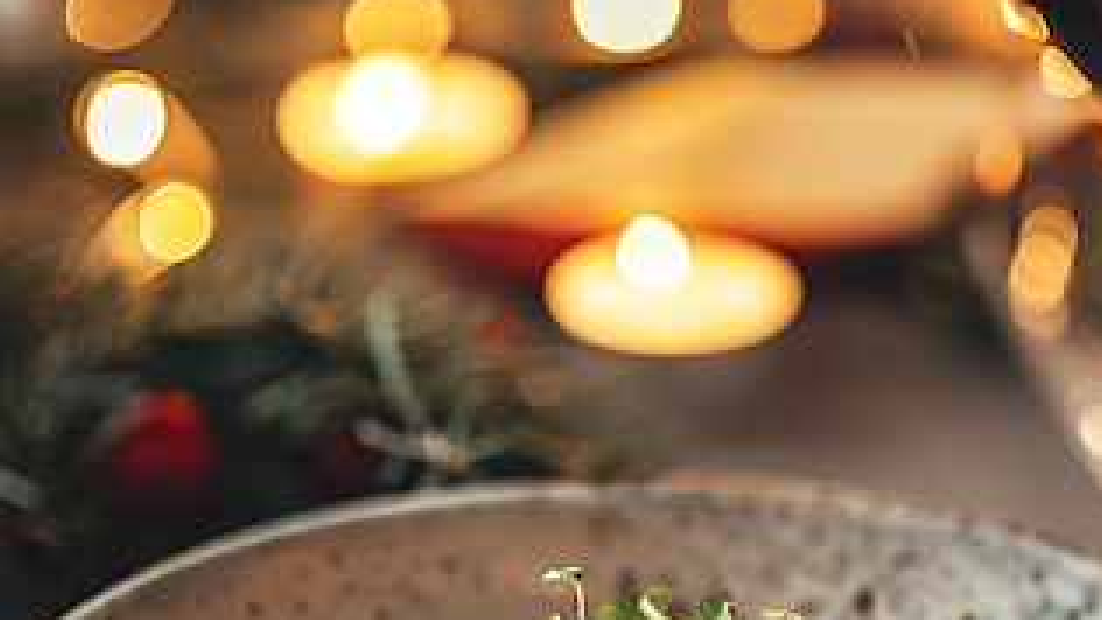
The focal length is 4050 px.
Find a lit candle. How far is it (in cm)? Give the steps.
Position in the image: (673, 292)
Opposite edges: (544, 288), (802, 295)
Size in the image = √((802 − 544)² + (295 − 288)²) = 258 px
Actual size ≈ 5.7 cm
Distance = focal length × actual size / size in the image = 4050 × 5.7 / 258 = 89.5 cm
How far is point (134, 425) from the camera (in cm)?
77.4
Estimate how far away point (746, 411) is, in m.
0.880
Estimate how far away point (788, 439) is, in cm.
86.7
